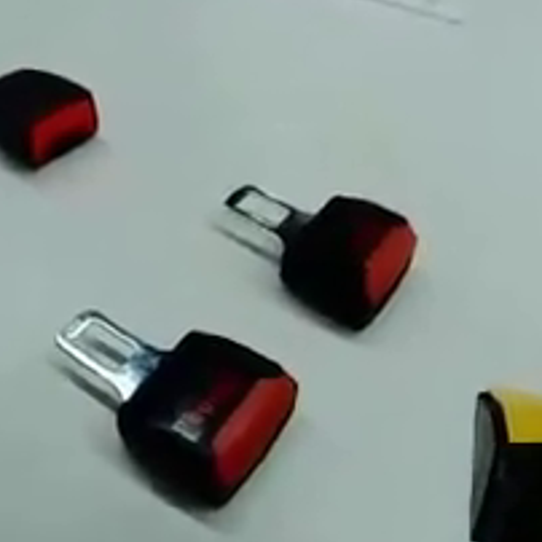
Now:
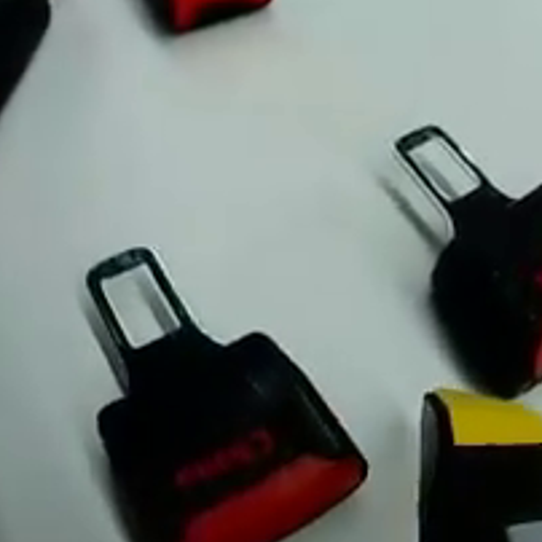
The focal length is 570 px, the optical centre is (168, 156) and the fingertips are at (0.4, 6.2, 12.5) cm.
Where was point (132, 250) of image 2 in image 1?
[81, 314]
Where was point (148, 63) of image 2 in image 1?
[21, 193]
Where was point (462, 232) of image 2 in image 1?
[288, 244]
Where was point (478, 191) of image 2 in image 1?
[290, 216]
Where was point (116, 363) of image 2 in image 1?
[101, 390]
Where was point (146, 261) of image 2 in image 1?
[94, 317]
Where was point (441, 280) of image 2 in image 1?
[286, 276]
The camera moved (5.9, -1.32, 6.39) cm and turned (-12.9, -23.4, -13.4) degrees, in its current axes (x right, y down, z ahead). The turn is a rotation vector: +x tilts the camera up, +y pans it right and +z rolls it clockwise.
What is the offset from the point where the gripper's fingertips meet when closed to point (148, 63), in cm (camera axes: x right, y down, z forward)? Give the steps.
Match in image 1: (21, 193)
Lens distortion: small
Corrected for the turn = (21, 193) rotated by (12.9, 23.4, 13.4) degrees = (267, 56)
Parallax in x = 267 - 148 = 119 px
Pixels from centre = 267 - 168 = 99 px
Depth = (focal length × move right - pixels from centre × move ahead) / parallax = (570 × 5.9 - 99 × 6.39) / 119 = (3363 - 632.61) / 119 = 2730.39 / 119 = 22.9 cm
Right of the camera = (x - centre x) × depth / focal length = (148 - 168) × 22.9 / 570 = -0.8 cm
Down from the camera = (y - centre y) × depth / focal length = (63 - 156) × 22.9 / 570 = -3.7 cm
From the fingertips = (right, down, depth) - fingertips = (-0.8, -3.7, 22.9) - (0.4, 6.2, 12.5) = (-1.2, -9.9, 10.4) cm
If I closed now, would that point be between the fingertips? no
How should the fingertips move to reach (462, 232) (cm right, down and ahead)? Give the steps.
Match in image 1: (288, 244)
Lens distortion: too large to triangulate
Depth ≈ 14.0 cm
Right of the camera ≈ 8.0 cm
Down from the camera ≈ 2.1 cm
From the fingertips = (right, down, depth) - fingertips = (8.0, 2.1, 14.0) - (0.4, 6.2, 12.5) = (7.6, -4.1, 1.5) cm
If I closed now, would that point be between the fingertips? no
